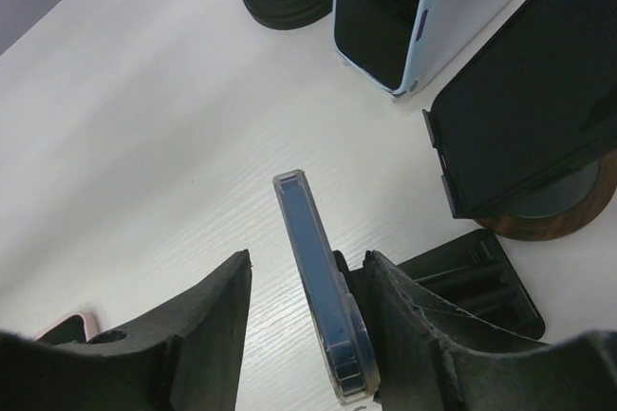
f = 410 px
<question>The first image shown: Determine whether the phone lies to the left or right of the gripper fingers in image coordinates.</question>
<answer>Left.</answer>
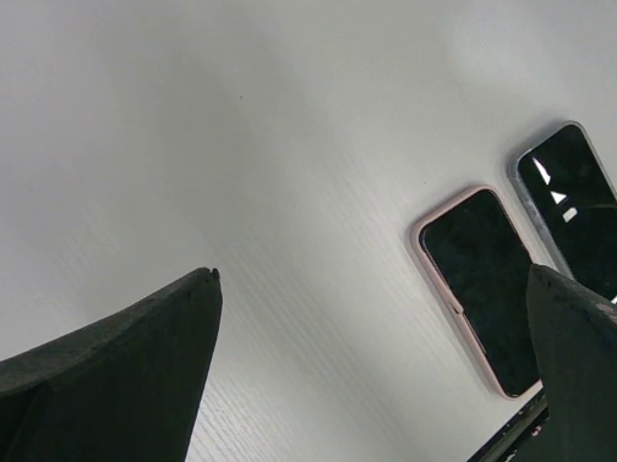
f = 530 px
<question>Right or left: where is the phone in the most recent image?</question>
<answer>Right.</answer>
